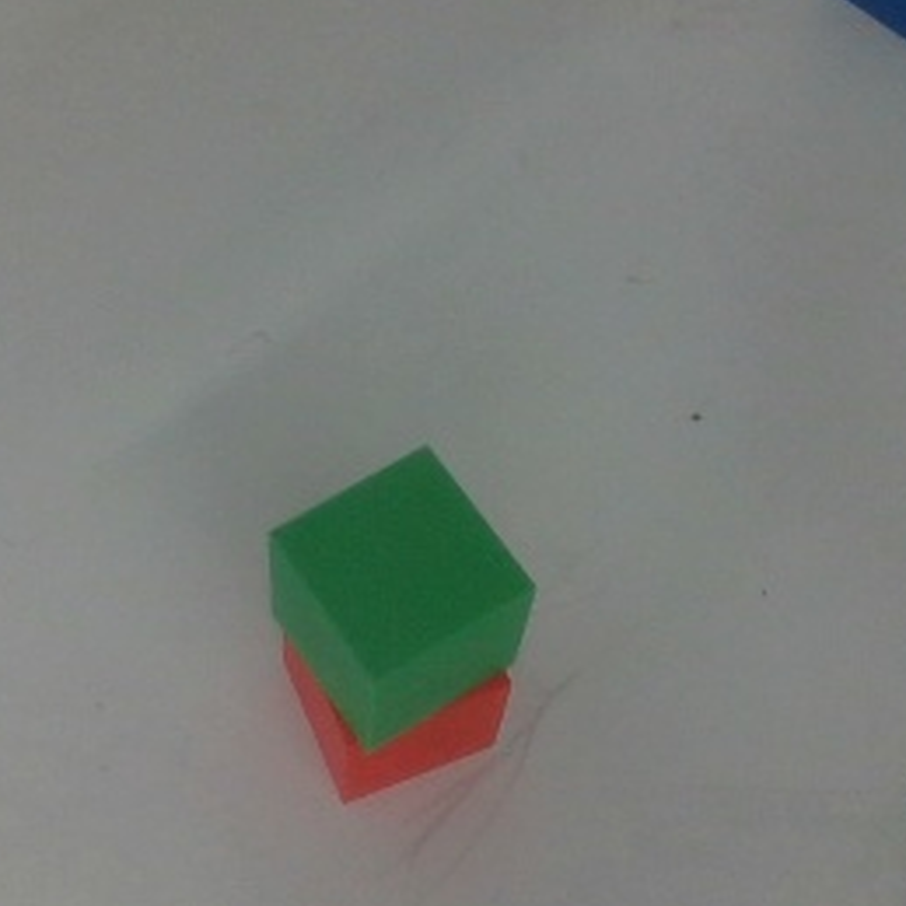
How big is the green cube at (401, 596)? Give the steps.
True size ≈ 6.8 cm
Edge pixels: (336, 495), (465, 695)
Size in pixels = √((465 − 336)² + (695 − 495)²) = 238 px
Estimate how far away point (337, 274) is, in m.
0.598
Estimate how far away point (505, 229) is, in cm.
60.9
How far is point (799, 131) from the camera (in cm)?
63.1
